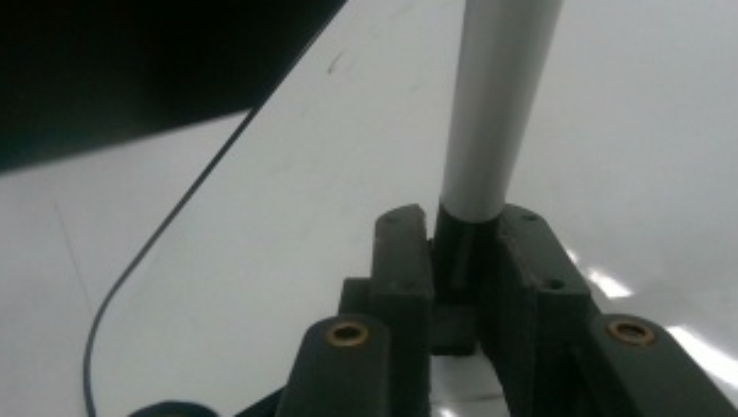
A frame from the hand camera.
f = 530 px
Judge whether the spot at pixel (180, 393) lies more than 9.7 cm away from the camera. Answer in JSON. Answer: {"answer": true}
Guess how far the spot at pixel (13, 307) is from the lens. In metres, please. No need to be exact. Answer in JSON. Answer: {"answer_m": 0.26}
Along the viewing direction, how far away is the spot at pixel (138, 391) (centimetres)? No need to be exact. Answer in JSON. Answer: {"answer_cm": 17}
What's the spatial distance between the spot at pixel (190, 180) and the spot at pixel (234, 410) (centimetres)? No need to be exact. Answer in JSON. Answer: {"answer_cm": 23}
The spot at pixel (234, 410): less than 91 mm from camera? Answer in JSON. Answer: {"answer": false}
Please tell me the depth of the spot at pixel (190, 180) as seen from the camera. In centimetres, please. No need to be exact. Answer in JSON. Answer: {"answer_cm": 35}
